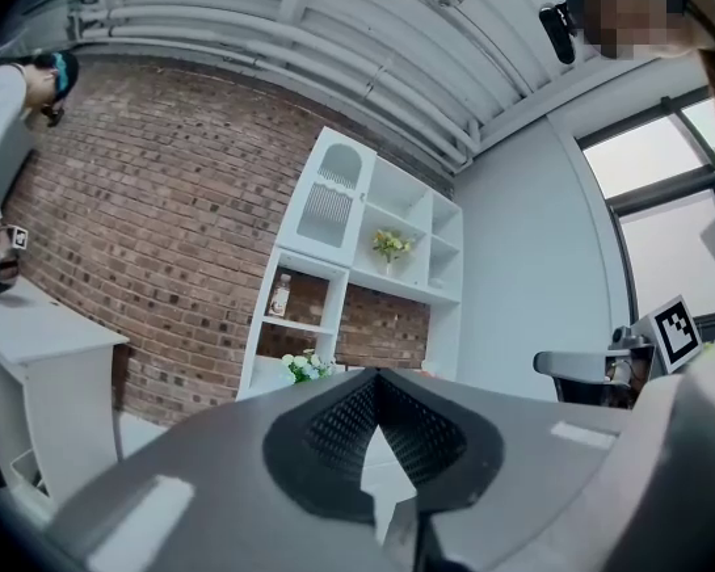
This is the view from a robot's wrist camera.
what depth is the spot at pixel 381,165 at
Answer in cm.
Somewhere near 98.2 centimeters.

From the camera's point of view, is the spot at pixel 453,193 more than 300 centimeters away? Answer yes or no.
no

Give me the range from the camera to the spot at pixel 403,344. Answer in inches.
49.0 inches or so.

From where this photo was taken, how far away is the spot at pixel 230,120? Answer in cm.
I'd estimate 88.7 centimeters.

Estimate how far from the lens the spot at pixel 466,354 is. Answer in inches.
About 50.1 inches.

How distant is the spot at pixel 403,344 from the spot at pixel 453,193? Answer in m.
About 1.570 meters apart.

